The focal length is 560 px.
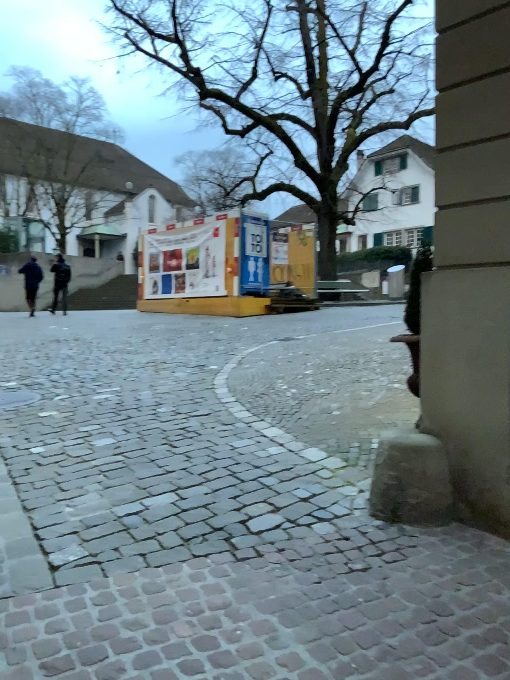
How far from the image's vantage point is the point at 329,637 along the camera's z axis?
2.08 meters

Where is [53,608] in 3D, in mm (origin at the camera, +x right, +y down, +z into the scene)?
(-778, 1068, 2184)

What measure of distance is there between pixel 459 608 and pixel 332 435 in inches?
87.9

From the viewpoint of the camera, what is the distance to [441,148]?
3080 millimetres

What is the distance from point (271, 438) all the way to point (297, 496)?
3.66 ft

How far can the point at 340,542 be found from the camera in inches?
111

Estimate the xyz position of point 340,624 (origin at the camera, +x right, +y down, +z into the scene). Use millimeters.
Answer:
(329, 1116, 2158)

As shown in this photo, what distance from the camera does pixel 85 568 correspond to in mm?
2492

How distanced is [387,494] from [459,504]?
387 millimetres

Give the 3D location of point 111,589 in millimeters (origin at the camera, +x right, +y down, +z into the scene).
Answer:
(-588, 1063, 2330)

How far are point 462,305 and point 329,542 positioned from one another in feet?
4.64

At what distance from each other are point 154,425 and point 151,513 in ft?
5.52

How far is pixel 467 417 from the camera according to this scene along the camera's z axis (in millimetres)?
3006

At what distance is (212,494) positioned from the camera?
11.0ft

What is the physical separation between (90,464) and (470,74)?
3.25 meters

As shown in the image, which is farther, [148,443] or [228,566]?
[148,443]

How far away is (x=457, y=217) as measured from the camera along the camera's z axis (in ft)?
9.98

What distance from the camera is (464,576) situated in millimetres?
2496

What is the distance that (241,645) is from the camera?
6.63ft
